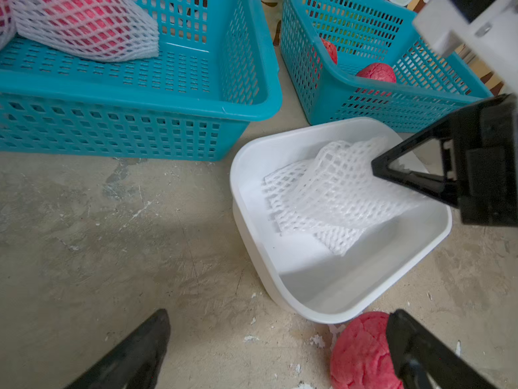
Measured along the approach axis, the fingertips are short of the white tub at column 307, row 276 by 11.2 centimetres.
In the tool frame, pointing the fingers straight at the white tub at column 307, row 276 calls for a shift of 2.9 centimetres right and 8.8 centimetres down.
